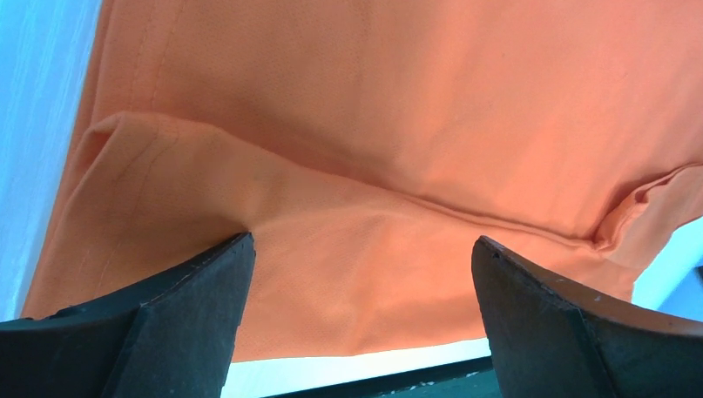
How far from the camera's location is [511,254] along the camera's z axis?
12.0 centimetres

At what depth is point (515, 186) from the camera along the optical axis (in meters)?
0.224

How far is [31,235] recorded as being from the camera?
0.381 ft

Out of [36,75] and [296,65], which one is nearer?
[36,75]

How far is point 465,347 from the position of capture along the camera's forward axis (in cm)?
31.4

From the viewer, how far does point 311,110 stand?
138mm

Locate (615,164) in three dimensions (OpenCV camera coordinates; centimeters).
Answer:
(19.4, -2.6, 27.0)

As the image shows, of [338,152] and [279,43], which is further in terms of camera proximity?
[338,152]

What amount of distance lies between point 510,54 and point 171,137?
5.80 inches

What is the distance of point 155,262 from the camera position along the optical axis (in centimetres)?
13.1

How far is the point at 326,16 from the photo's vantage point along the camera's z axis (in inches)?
4.85

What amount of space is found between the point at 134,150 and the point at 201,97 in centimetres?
2.6

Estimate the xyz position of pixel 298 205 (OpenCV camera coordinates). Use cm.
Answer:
(-2.0, 0.2, 14.5)

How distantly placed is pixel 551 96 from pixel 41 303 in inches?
9.34

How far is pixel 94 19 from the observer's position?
0.319 feet

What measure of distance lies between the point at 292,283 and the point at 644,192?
31.0cm

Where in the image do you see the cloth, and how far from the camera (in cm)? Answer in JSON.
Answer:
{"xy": [402, 118], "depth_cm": 15.8}

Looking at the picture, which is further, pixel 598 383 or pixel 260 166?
pixel 260 166
